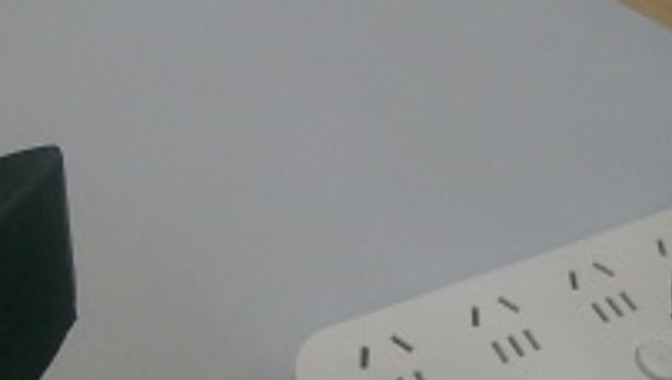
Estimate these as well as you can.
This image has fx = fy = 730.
[request] Going by depth from the camera, is the spot at (653, 248) the nearer one relative to the spot at (194, 145)?
a) Yes
b) No
[reply] a
